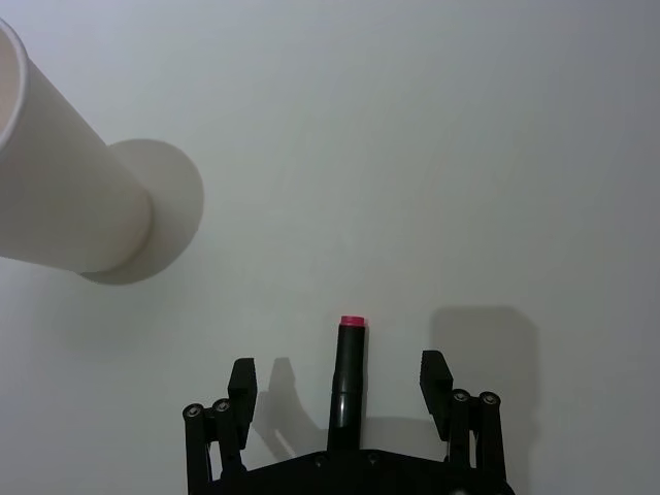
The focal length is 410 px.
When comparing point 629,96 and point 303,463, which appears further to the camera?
point 629,96

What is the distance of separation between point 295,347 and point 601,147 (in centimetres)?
20.0

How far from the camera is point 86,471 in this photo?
20.9cm

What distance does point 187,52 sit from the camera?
24.6cm

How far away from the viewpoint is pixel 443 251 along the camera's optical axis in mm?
220

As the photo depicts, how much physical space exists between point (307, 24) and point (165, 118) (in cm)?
10.3

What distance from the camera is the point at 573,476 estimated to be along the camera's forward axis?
0.202m

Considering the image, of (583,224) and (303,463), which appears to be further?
(583,224)

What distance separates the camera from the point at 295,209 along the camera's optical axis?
228 mm

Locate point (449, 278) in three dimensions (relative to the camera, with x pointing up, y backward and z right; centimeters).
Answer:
(-1.7, -21.8, 6.3)

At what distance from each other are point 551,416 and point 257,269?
0.563 ft

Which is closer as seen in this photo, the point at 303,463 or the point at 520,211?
the point at 303,463

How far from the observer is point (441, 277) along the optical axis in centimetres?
21.8

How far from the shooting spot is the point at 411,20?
0.240 metres

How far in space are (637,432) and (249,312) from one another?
0.687 feet

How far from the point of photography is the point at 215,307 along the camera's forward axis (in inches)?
8.73

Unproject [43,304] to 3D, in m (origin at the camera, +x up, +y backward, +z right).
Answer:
(-0.033, -0.227, -0.163)

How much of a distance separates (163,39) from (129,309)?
0.543 feet

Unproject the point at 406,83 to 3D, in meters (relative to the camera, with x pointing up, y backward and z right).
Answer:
(0.095, -0.233, 0.043)

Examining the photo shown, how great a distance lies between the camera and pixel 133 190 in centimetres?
20.8

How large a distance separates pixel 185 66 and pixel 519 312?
24.0 cm
